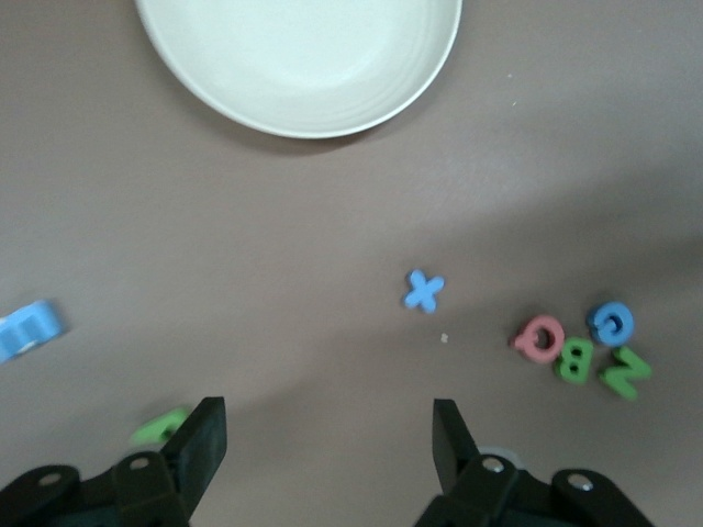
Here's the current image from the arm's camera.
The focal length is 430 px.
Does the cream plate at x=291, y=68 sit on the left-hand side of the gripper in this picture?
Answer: yes
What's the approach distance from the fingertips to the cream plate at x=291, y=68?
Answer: 13.0 cm
